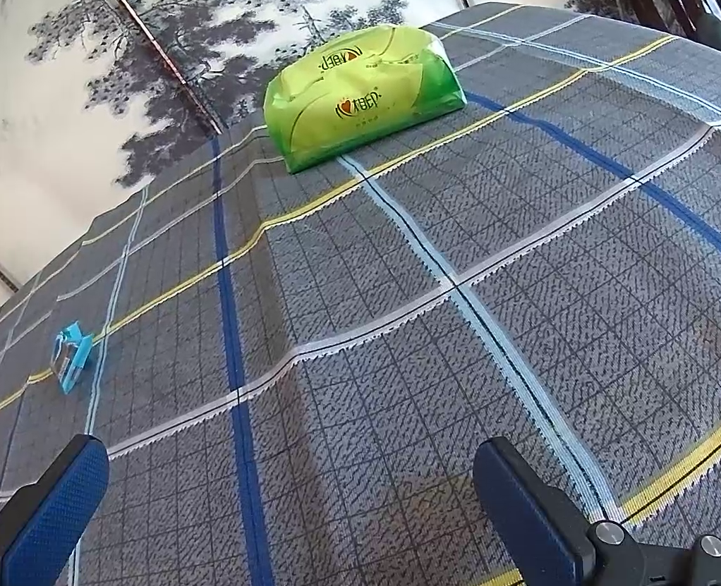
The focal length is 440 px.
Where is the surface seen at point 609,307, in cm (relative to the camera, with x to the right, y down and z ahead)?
(9.0, 0.4, 13.7)

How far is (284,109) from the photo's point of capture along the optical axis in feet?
0.912

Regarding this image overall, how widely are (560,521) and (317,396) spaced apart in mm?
105

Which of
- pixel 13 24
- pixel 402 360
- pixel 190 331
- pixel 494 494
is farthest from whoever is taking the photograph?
pixel 13 24

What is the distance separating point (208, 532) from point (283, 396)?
0.062 metres

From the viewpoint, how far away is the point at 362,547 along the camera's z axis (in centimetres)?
11.4

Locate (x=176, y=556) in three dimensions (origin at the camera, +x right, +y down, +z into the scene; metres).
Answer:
(-0.067, 0.102, 0.133)

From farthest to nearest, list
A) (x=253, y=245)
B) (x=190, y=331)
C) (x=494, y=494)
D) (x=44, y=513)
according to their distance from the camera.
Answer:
(x=253, y=245) > (x=190, y=331) > (x=494, y=494) > (x=44, y=513)

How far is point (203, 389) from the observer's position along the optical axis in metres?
0.193

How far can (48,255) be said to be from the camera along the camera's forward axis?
0.638 meters

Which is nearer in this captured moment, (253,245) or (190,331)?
(190,331)

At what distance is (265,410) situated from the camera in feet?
0.549

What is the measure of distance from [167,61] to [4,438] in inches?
21.42

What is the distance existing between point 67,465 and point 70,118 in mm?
662

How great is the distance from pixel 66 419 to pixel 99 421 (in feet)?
0.134

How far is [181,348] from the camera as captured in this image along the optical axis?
0.727 ft

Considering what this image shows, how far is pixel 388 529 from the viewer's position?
0.381 ft

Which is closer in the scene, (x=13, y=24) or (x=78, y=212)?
(x=13, y=24)

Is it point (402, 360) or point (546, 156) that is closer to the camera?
point (402, 360)

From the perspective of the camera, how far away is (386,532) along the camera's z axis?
0.115 metres

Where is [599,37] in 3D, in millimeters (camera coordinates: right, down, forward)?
(218, -221, 289)

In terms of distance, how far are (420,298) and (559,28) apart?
0.342 metres

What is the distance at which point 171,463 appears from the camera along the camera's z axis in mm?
167
